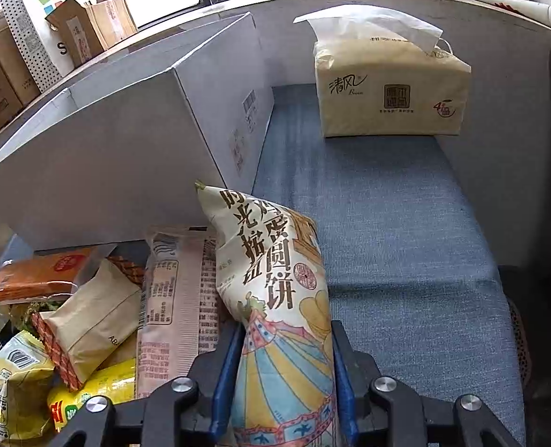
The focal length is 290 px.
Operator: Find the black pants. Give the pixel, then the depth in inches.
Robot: Black pants not found
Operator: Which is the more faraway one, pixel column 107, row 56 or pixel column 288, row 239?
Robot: pixel column 107, row 56
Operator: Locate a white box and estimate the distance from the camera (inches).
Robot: column 121, row 142, 5.7 in
